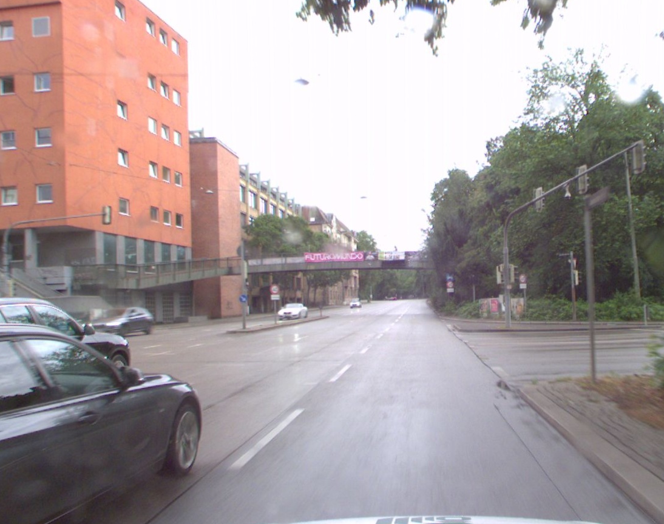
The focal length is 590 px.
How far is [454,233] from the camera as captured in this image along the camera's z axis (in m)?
49.4

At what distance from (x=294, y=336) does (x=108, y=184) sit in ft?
96.4

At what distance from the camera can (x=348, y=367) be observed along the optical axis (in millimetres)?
13515

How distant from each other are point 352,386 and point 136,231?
45.3 meters

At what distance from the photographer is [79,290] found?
45.7 metres

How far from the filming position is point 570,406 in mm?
7212

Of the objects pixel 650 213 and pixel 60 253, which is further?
pixel 60 253

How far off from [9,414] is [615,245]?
3821 cm

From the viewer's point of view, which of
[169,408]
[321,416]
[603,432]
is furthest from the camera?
[321,416]

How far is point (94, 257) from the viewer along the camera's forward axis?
47349mm

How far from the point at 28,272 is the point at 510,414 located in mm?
43923

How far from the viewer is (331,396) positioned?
952 centimetres

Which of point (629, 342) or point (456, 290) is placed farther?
point (456, 290)

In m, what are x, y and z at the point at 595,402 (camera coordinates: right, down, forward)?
(3.49, 1.82, 7.27)

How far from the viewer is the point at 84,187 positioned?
46.7 metres

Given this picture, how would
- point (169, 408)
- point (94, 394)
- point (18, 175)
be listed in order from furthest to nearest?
point (18, 175) → point (169, 408) → point (94, 394)

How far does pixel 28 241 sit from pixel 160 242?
1223cm

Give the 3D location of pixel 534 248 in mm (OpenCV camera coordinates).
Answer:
(16363, -1023, 45381)

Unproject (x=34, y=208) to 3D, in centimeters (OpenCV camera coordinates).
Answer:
(-2047, -354, 4517)

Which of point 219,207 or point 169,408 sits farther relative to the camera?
point 219,207

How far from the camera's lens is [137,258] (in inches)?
2066

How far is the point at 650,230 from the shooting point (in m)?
39.6

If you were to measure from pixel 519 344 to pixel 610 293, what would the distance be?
27.8 metres
